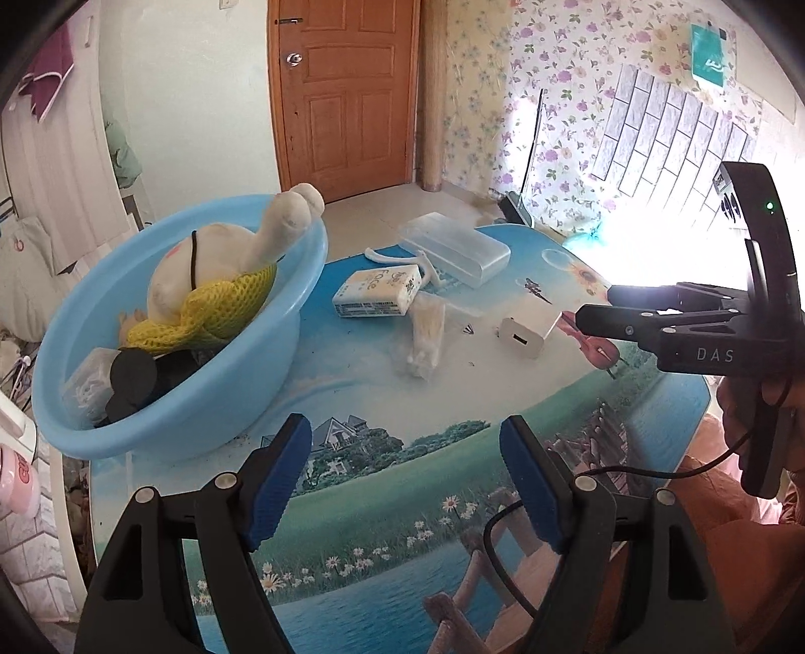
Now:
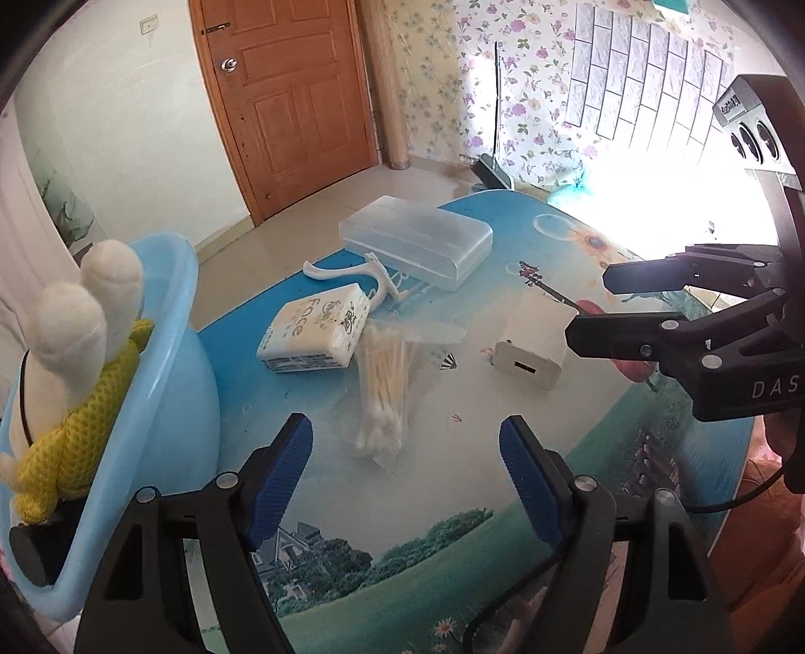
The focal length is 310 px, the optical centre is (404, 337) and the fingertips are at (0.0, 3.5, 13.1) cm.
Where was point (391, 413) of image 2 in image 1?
[432, 345]
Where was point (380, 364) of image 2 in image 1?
[426, 316]
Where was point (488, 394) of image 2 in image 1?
[493, 354]
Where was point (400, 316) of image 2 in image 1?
[438, 296]
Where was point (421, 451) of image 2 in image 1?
[445, 378]
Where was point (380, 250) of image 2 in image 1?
[427, 250]
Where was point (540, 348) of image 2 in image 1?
[533, 327]
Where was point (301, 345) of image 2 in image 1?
[375, 294]
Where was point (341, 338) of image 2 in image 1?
[405, 295]
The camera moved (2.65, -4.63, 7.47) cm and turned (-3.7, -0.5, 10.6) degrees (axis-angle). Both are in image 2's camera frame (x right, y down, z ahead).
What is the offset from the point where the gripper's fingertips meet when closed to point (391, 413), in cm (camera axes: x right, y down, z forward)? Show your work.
Same point in image 1: (432, 345)
Lens distortion: small
Without the rotation = (432, 345) rotated by (3.7, 0.5, -10.6) degrees = (434, 320)
Parallax in y = 320 - 413 = -93 px
Pixels from centre = 320 - 337 = -17 px
Depth = (focal length × move down - pixels from centre × move ahead) / parallax = (310 × (-4.63) - (-17) × 7.47) / (-93) = (-1435.3 - (-126.99)) / (-93) = -1308.31 / (-93) = 14.1 cm
Right of the camera = (x - centre x) × depth / focal length = (391 - 404) × 14.1 / 310 = -0.6 cm
Down from the camera = (y - centre y) × depth / focal length = (413 - 337) × 14.1 / 310 = 3.5 cm
From the fingertips = (right, down, depth) - fingertips = (-0.6, 3.5, 14.1) - (0.0, 3.5, 13.1) = (-0.6, 0.0, 1.0) cm
Between the fingers? maybe
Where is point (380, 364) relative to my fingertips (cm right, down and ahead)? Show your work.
Same point in image 1: (426, 316)
Lens distortion: small
Without the rotation = (426, 316) rotated by (3.7, 0.5, -10.6) degrees = (423, 292)
Parallax in y = 292 - 364 = -72 px
Pixels from centre = 292 - 337 = -45 px
Depth = (focal length × move down - pixels from centre × move ahead) / parallax = (310 × (-4.63) - (-45) × 7.47) / (-72) = (-1435.3 - (-336.15)) / (-72) = -1099.15 / (-72) = 15.3 cm
Right of the camera = (x - centre x) × depth / focal length = (380 - 404) × 15.3 / 310 = -1.2 cm
Down from the camera = (y - centre y) × depth / focal length = (364 - 337) × 15.3 / 310 = 1.3 cm
From the fingertips = (right, down, depth) - fingertips = (-1.2, 1.3, 15.3) - (0.0, 3.5, 13.1) = (-1.2, -2.2, 2.2) cm
Between the fingers? no
